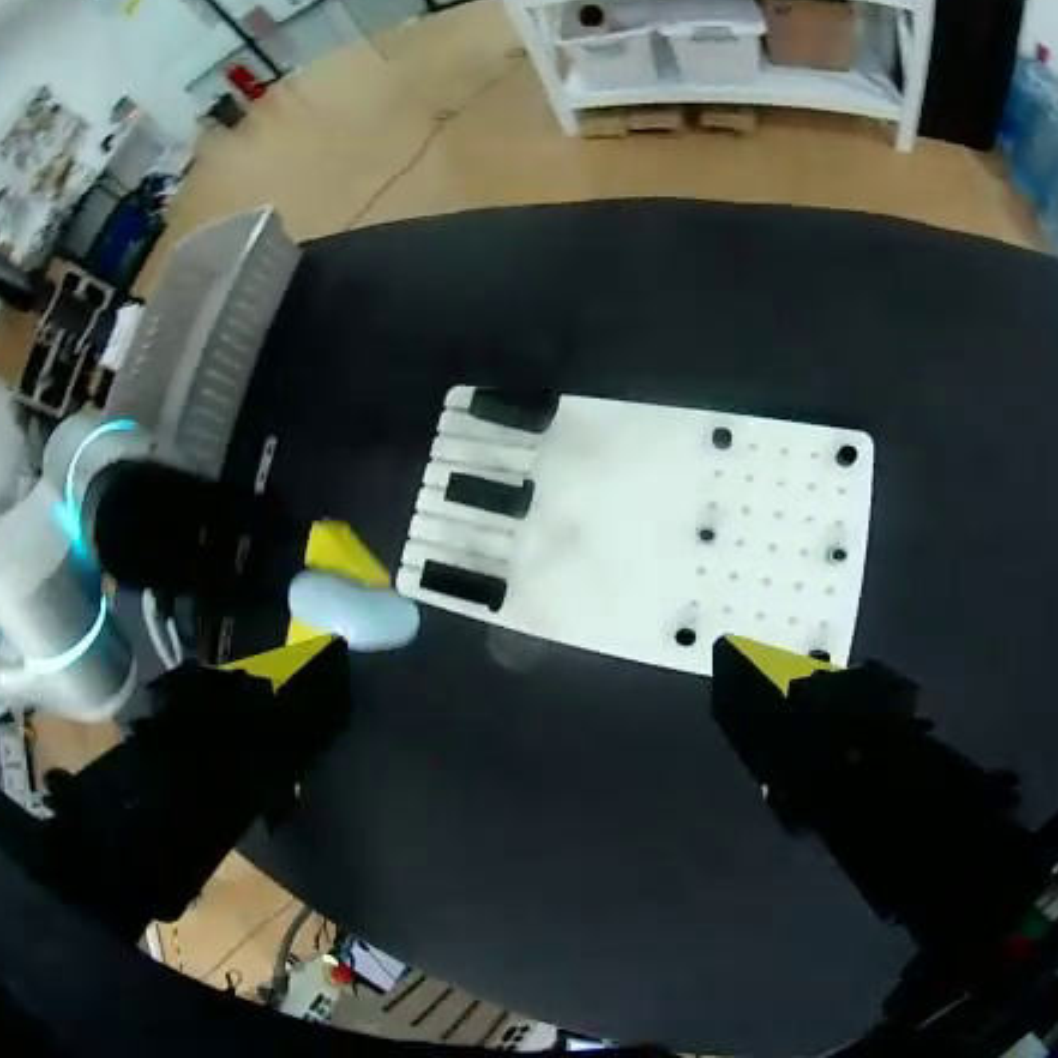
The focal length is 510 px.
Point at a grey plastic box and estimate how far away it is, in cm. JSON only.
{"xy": [209, 327], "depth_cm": 41.0}
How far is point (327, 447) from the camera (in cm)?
40.6
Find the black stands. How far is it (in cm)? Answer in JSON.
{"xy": [493, 495], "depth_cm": 31.5}
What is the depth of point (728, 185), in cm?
122.4
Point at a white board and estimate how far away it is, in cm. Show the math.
Pixel: (603, 531)
Edge pixels: (618, 656), (654, 405)
Size in pixels = sqrt((654 - 618)^2 + (656 - 405)^2) = 254 px
True size ≈ 15.8 cm
Depth = focal length * true size / size in pixels = 510 * 15.8 / 254 = 31.7 cm
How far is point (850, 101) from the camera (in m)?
1.005
